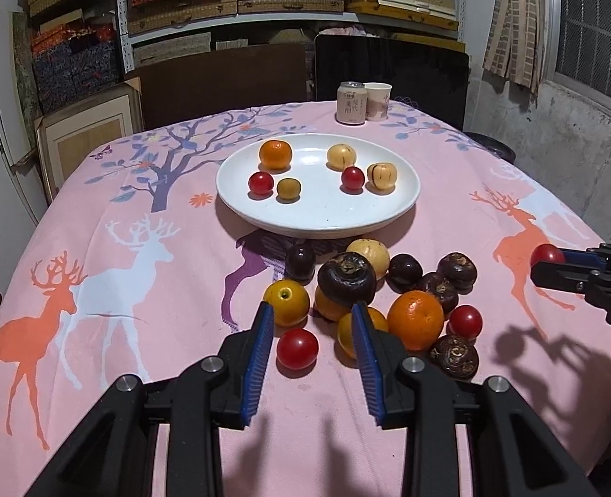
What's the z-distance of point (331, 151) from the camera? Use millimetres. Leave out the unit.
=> 399
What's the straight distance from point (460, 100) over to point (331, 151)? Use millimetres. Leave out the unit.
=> 1624
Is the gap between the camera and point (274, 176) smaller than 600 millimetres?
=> yes
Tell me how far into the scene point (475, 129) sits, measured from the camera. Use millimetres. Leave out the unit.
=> 1531
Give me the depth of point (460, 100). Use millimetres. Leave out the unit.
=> 1456
